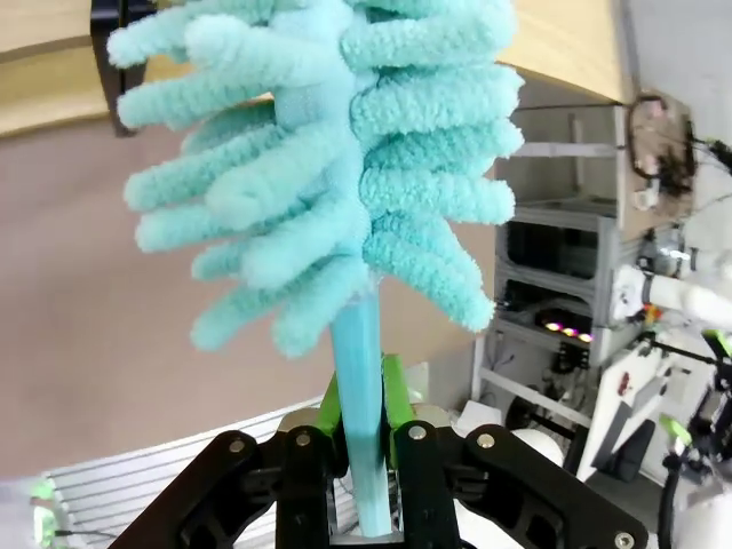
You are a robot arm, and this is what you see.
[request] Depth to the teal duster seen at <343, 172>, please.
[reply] It's about 8.9 centimeters away.
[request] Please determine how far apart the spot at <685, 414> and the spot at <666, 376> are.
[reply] I get 38.5 centimeters.
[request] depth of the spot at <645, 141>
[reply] Estimated at 126.2 centimeters.
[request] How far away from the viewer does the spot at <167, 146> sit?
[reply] It's roughly 42.8 centimeters from the lens.
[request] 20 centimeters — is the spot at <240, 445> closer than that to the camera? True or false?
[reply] true
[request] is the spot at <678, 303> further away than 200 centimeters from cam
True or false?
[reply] false
